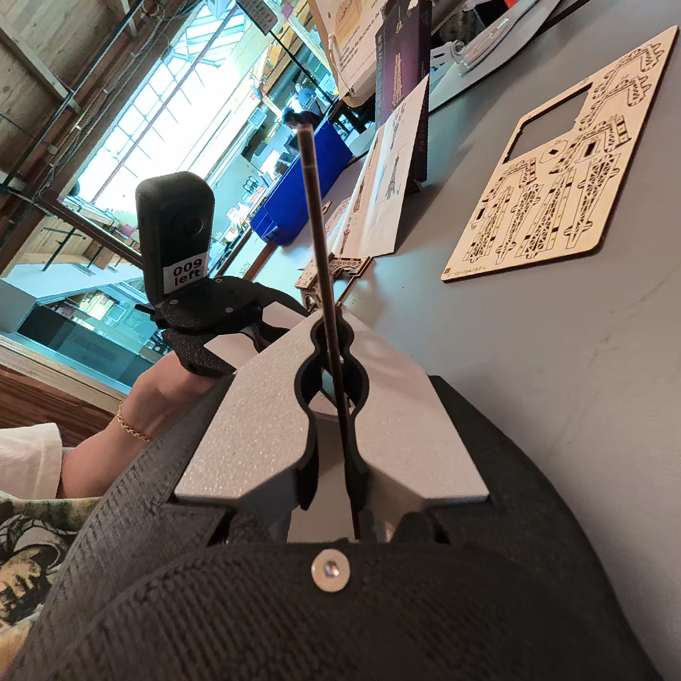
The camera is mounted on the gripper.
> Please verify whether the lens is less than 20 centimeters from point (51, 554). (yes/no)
no
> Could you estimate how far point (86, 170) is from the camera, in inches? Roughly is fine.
192 inches
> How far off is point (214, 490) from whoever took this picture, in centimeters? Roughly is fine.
6 centimeters
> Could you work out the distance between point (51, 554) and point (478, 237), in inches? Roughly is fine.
15 inches
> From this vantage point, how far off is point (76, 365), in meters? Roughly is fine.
4.52 meters
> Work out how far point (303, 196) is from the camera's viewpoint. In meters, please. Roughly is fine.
0.80 meters
